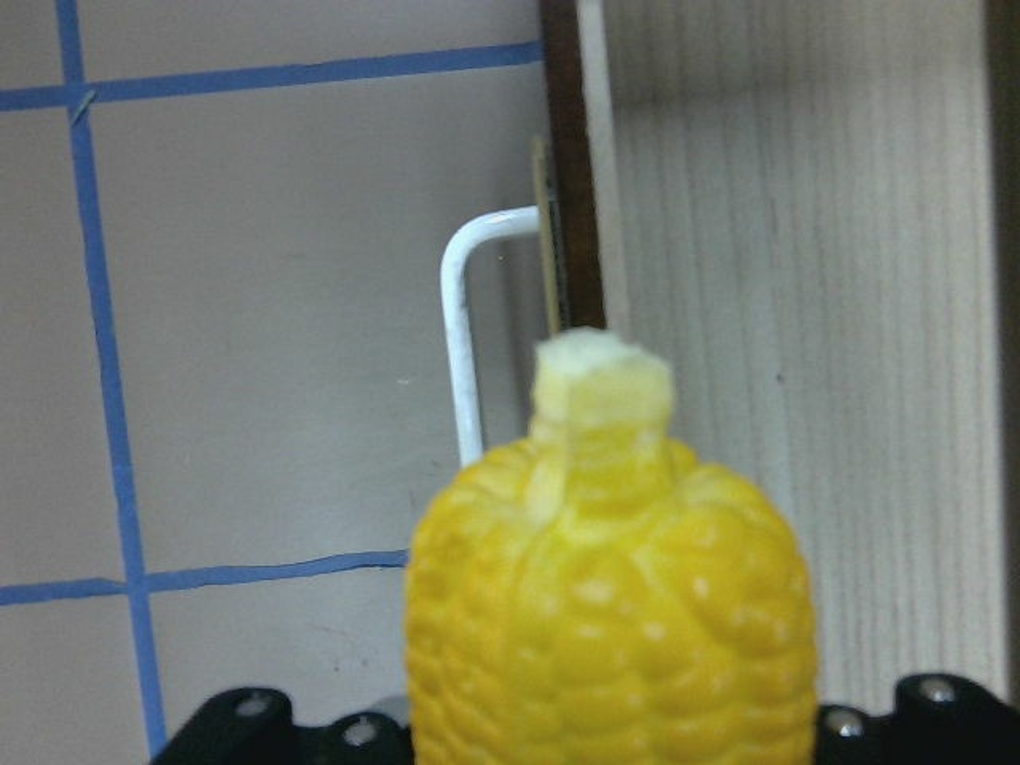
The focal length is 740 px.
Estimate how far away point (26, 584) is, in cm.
38.2
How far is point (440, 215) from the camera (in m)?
0.373
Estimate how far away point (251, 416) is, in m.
0.379
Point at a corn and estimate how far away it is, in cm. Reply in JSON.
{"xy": [611, 590], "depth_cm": 9.2}
